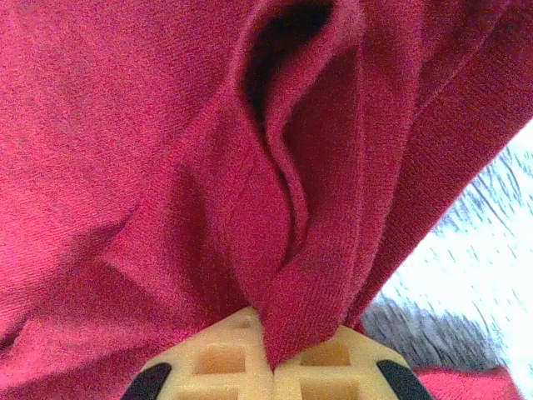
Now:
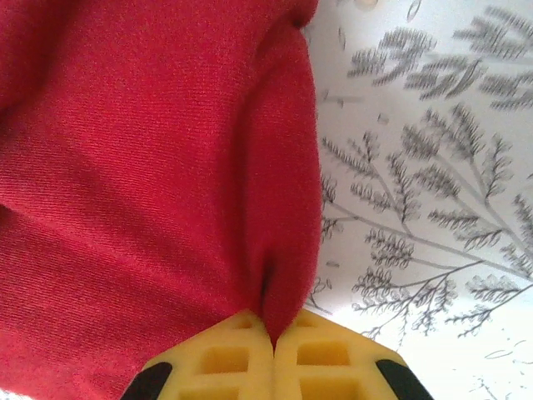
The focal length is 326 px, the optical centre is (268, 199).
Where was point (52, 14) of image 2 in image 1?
out of view
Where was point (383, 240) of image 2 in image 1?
out of view
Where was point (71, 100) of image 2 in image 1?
out of view
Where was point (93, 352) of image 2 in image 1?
out of view
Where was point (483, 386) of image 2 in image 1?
out of view
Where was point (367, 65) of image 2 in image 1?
out of view
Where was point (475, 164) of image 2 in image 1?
out of view
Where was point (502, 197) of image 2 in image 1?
out of view
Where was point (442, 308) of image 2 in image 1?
out of view
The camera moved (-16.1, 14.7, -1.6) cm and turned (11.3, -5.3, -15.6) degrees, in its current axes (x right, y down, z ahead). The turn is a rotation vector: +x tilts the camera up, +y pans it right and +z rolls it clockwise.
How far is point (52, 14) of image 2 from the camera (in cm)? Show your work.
Same point in image 1: out of view, so can't triangulate
Estimated depth ≈ 12.0 cm
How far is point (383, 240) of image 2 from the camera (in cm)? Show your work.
Same point in image 1: out of view, so can't triangulate
Estimated depth ≈ 12.7 cm
